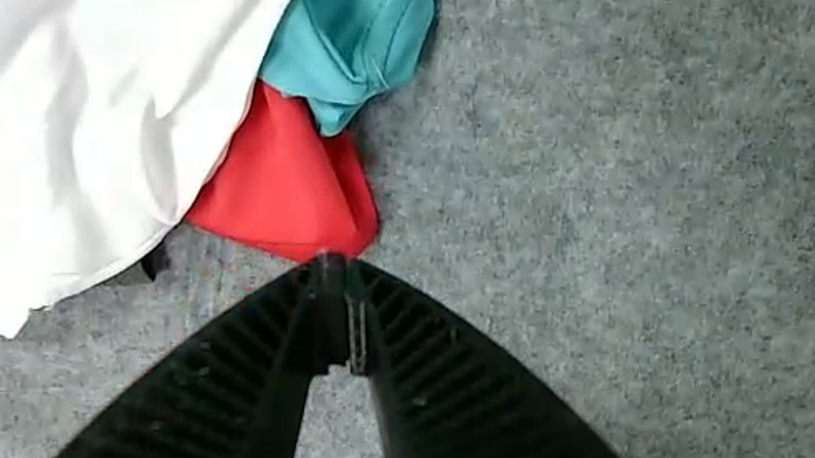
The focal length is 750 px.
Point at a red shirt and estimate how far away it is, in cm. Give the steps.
Pixel: (288, 186)
Endpoints: (266, 252), (328, 137)
Span in pixels = √((328 − 266)² + (252 − 137)²) = 131 px
Physical span ≈ 4.5 cm
Distance from the camera = focal length × physical span / span in pixels = 750 × 4.5 / 131 = 25.8 cm
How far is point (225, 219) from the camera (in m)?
0.26
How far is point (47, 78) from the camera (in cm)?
22.6
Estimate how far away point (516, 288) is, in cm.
27.5
